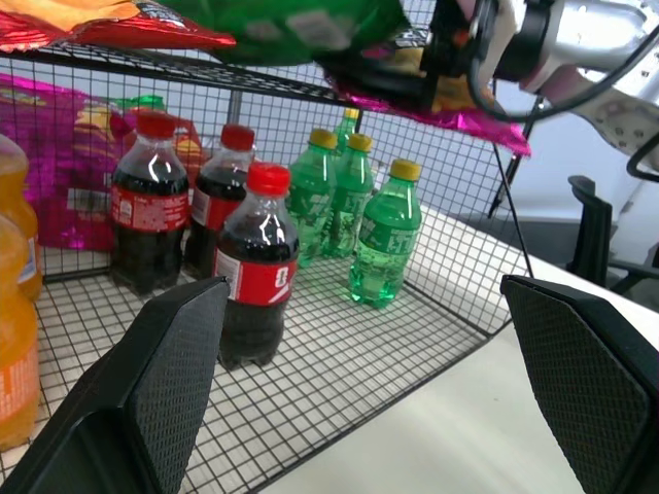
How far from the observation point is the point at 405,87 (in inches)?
10.51

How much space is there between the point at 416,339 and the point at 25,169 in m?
0.356

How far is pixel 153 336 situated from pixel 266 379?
0.856 feet

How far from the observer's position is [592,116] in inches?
11.21

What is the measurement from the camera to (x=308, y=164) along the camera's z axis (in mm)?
435

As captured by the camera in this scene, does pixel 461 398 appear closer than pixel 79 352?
No

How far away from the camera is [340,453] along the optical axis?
266mm

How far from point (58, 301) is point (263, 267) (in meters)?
0.190

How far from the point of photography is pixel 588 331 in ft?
0.230

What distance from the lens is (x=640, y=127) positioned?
10.72 inches

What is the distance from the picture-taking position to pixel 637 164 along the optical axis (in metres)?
0.288

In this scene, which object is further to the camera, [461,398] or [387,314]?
[387,314]

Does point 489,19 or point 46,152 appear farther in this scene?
point 46,152

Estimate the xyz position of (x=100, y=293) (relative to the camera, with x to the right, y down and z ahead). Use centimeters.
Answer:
(-20.1, 3.7, 35.3)

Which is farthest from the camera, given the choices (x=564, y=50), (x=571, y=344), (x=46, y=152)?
(x=46, y=152)

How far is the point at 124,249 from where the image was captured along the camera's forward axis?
33.7 cm

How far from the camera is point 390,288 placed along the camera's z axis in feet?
1.423

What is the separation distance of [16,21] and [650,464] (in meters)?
0.176

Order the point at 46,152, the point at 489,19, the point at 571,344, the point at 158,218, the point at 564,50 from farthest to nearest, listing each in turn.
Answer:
the point at 46,152 > the point at 158,218 > the point at 564,50 > the point at 489,19 > the point at 571,344

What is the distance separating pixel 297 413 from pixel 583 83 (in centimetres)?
29.6

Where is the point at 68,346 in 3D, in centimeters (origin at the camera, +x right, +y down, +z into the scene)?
(-19.0, 6.9, 29.2)

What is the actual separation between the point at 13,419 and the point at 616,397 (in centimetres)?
26.1

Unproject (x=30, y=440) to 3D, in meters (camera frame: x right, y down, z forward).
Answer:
(-0.170, 0.108, 0.228)
